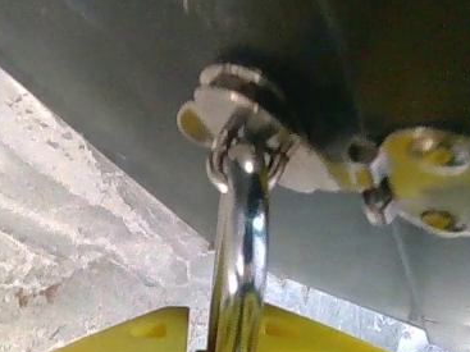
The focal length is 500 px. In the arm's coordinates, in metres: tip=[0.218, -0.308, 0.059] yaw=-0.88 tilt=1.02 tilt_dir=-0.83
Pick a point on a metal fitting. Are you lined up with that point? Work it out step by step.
Metal fitting: pixel (229, 98)
Spot straight below the gripper: (41, 253)
Offset right in the picture ≈ -0.010 m, after correcting for the viewing angle (in raw pixels, the point is right of the landing spot)
Offset up in the picture ≈ 0.050 m
Picture right, in the arm's axes = (cos(yaw), sin(yaw)) = (cos(-0.88), sin(-0.88)) = (0.637, -0.771)
Picture up, in the arm's axes = (-sin(yaw), cos(yaw)) = (0.771, 0.637)
Move = offset right × picture right + offset up × picture up = -0.010 × (0.637, -0.771) + 0.050 × (0.771, 0.637) = (0.032, 0.040) m
Target = tip + move = (0.218, -0.308) + (0.032, 0.040) = (0.250, -0.268) m
Distance to move = √(0.032² + 0.040²) = 0.051 m
Lined up (within 0.02 m)? 0.051 ≥ 0.02, so no
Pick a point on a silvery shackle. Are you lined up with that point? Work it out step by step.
Silvery shackle: pixel (238, 245)
Spot straight below the gripper: (41, 253)
Offset right in the picture ≈ -0.016 m, after correcting for the viewing angle (in raw pixels, the point is right of the landing spot)
Offset up in the picture ≈ 0.034 m
Picture right, in the arm's axes = (cos(yaw), sin(yaw)) = (cos(-0.88), sin(-0.88)) = (0.637, -0.771)
Picture up, in the arm's axes = (-sin(yaw), cos(yaw)) = (0.771, 0.637)
Move = offset right × picture right + offset up × picture up = -0.016 × (0.637, -0.771) + 0.034 × (0.771, 0.637) = (0.016, 0.034) m
Target = tip + move = (0.218, -0.308) + (0.016, 0.034) = (0.234, -0.274) m
Distance to move = √(0.016² + 0.034²) = 0.038 m
Lined up (within 0.02 m)? 0.038 ≥ 0.02, so no
